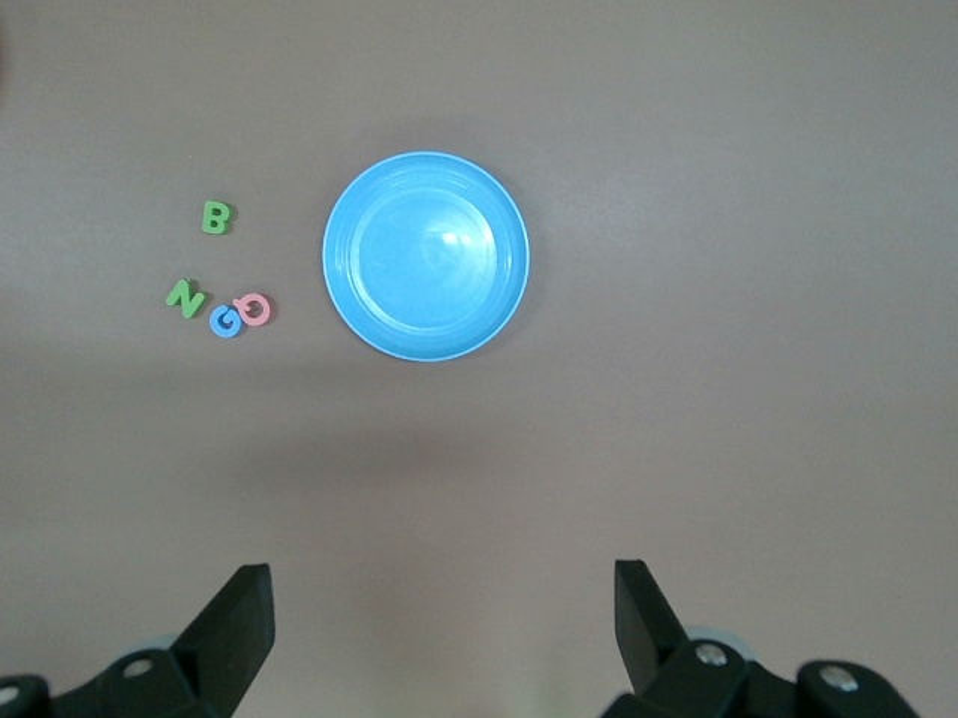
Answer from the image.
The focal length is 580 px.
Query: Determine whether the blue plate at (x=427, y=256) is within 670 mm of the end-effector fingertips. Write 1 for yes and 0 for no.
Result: 1
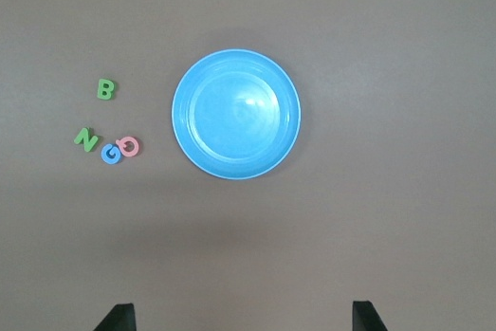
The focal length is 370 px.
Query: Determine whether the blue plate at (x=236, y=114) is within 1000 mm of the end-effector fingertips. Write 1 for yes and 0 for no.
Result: 1
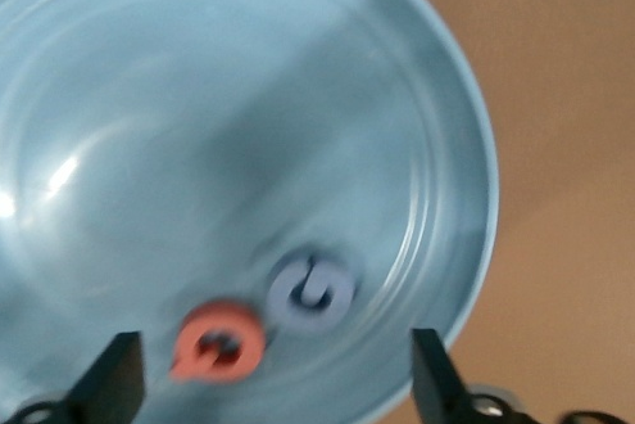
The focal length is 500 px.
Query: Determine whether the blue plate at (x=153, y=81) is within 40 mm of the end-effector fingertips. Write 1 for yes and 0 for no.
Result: 0
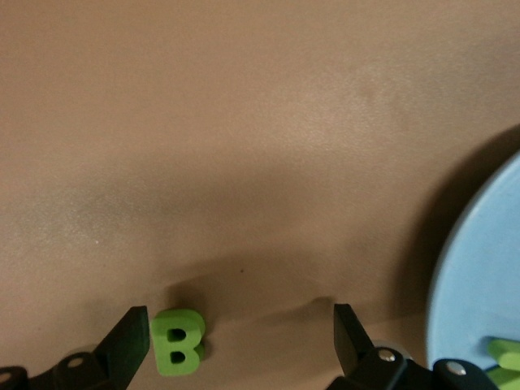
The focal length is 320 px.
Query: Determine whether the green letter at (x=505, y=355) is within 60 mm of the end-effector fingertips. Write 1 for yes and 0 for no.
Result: 0
